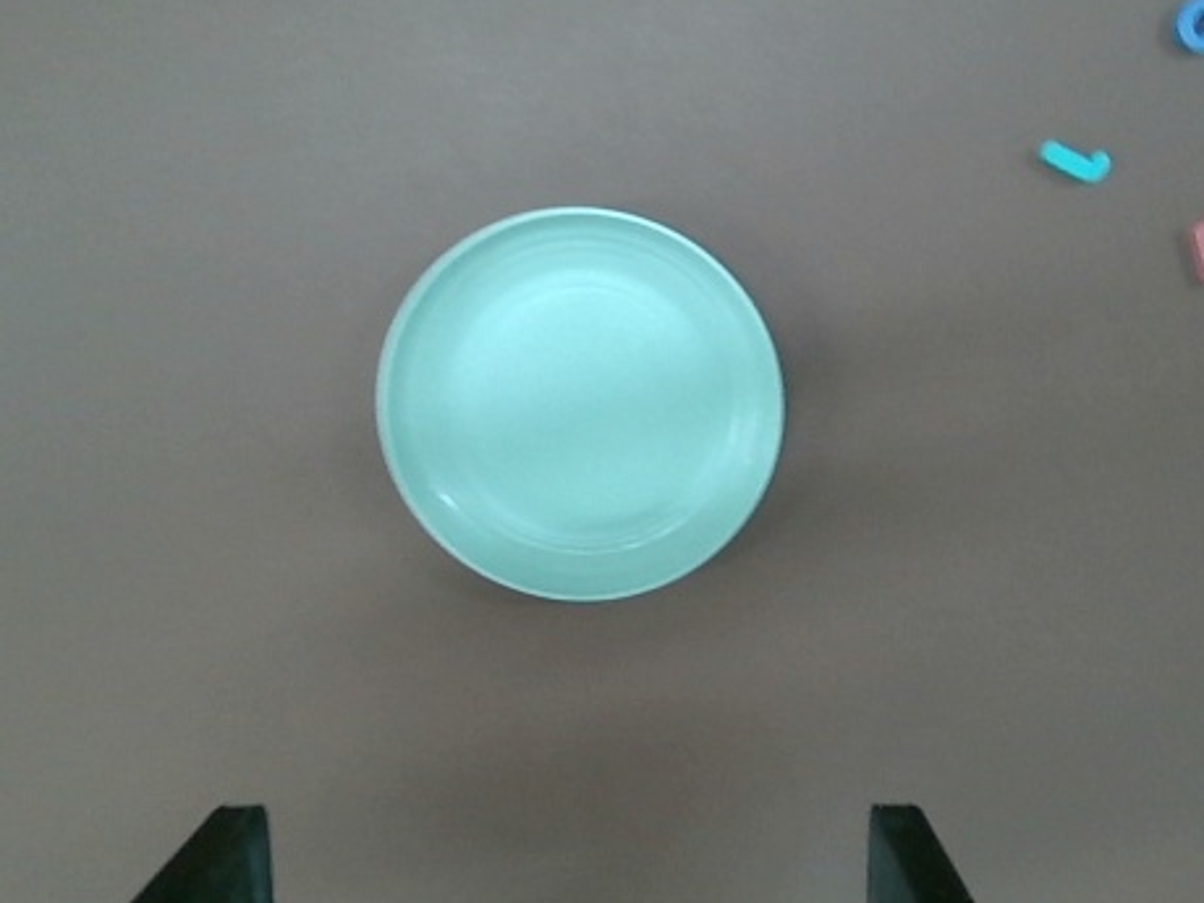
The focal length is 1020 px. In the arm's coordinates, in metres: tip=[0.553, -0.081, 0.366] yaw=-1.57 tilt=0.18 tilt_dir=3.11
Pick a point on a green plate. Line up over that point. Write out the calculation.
Green plate: at (579, 367)
Spot straight below the gripper: (618, 378)
Offset right in the picture ≈ -0.020 m
Offset up in the picture ≈ 0.005 m
Picture right, in the arm's axes = (cos(yaw), sin(yaw)) = (cos(-1.57), sin(-1.57)) = (0.001, -1.000)
Picture up, in the arm's axes = (-sin(yaw), cos(yaw)) = (1.000, 0.001)
Move = offset right · picture right + offset up · picture up = -0.020 · (0.001, -1.000) + 0.005 · (1.000, 0.001) = (0.005, 0.020) m
Target = tip + move = (0.553, -0.081) + (0.005, 0.020) = (0.558, -0.061) m
Distance to move = √(0.005² + 0.020²) = 0.021 m
Lined up before the move (within 0.02 m)? 0.021 ≥ 0.02, so no
